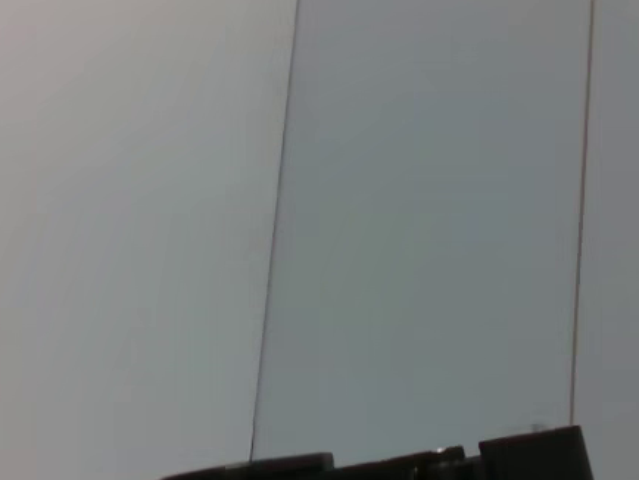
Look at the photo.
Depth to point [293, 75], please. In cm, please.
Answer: 92.2 cm
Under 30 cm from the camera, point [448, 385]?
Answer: no
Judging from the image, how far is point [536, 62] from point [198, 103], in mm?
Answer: 358 mm
